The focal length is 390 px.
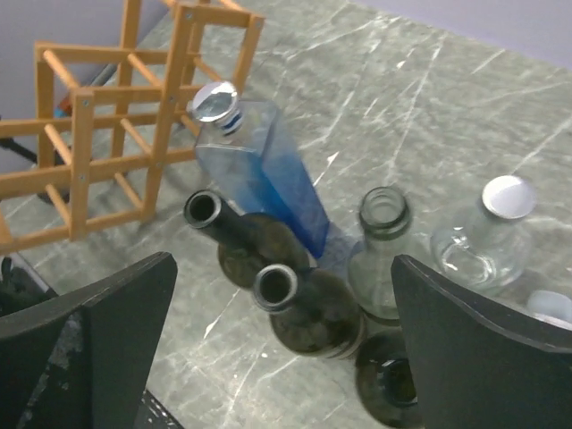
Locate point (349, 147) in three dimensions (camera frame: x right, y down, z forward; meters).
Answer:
(0.097, -0.101, 0.585)

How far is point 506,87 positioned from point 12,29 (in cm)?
80.3

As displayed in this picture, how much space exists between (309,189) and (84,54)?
0.347m

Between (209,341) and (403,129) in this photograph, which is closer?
(209,341)

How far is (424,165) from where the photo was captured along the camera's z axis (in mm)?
543

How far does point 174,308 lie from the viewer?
0.564 metres

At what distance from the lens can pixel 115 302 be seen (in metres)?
0.102

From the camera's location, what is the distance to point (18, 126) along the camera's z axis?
0.517 m

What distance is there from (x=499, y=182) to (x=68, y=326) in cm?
27.5

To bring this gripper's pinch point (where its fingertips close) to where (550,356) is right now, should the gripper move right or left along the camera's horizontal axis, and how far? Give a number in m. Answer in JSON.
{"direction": "right", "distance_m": 0.039}

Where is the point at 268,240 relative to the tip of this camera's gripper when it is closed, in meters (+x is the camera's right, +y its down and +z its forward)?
(-0.013, 0.005, 0.187)

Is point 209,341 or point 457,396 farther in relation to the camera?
point 209,341

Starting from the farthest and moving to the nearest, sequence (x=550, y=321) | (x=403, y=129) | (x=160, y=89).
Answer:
(x=403, y=129), (x=160, y=89), (x=550, y=321)

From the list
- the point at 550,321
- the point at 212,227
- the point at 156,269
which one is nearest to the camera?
the point at 156,269

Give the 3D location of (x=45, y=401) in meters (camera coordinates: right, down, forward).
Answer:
(-0.046, 0.036, 0.075)

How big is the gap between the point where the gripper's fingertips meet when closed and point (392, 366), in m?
0.100

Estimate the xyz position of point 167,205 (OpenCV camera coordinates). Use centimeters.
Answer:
(-19.2, -1.5, 63.5)

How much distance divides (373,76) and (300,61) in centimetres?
13.3

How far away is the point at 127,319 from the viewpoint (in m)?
0.109

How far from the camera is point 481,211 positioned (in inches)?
10.98

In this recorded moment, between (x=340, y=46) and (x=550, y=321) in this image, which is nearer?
(x=550, y=321)

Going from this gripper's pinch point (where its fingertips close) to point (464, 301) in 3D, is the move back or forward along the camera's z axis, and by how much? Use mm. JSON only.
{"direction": "back", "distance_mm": 57}

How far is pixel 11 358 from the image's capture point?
0.217 ft

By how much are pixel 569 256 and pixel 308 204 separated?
0.323m

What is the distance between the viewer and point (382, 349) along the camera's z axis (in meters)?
0.288

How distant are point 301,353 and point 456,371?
247 millimetres

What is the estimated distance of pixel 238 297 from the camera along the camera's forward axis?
1.790 ft
